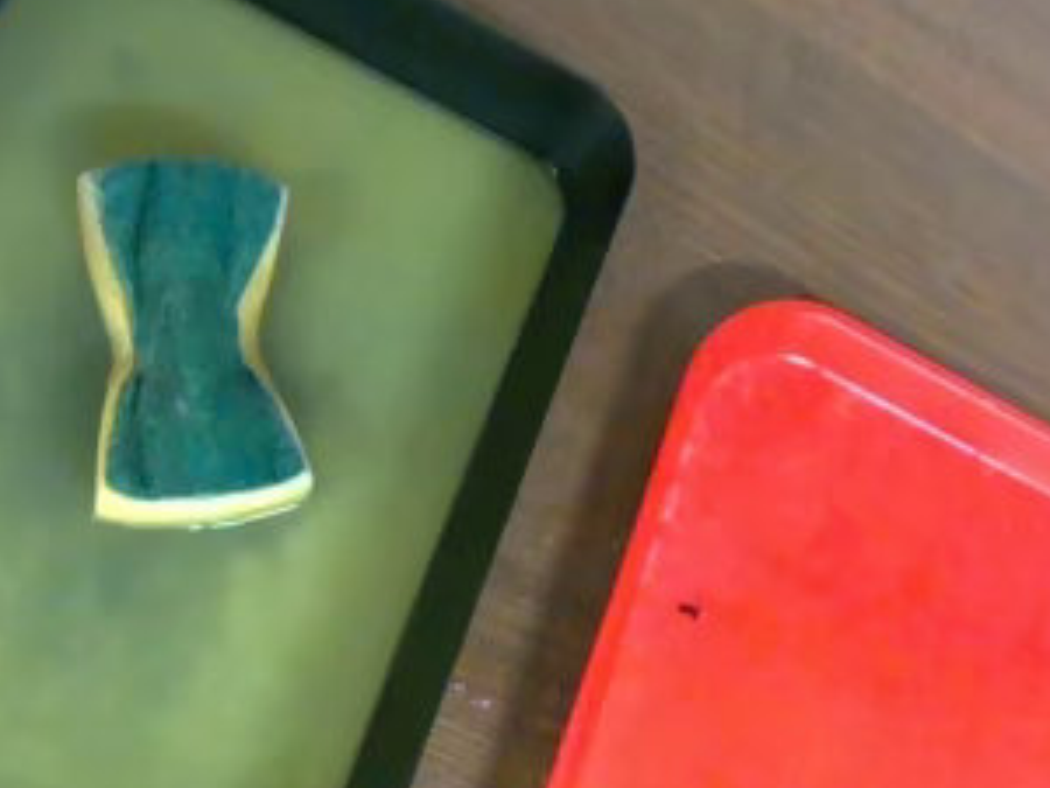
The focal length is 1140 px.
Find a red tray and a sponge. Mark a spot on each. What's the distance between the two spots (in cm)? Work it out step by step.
Red tray: at (953, 660), depth ≈ 39.0 cm
Sponge: at (197, 460), depth ≈ 28.3 cm
Offset in the image plane ≈ 23.5 cm
Depth offset = 39.0 - 28.3 = 10.7 cm
Straight-line distance = √(offset in the image plane² + depth offset²) = √(23.5² + 10.7²) = 25.8 cm
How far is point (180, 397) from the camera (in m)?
0.29
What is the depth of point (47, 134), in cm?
30.9
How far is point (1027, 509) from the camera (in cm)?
41.3
